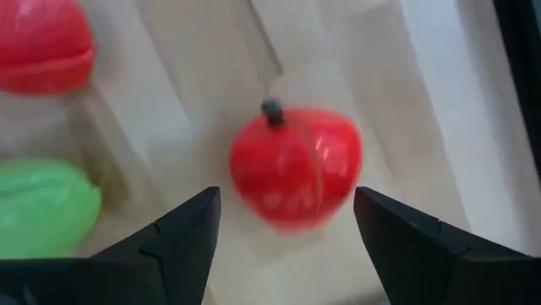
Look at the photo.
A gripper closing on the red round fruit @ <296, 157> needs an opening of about 5 cm.
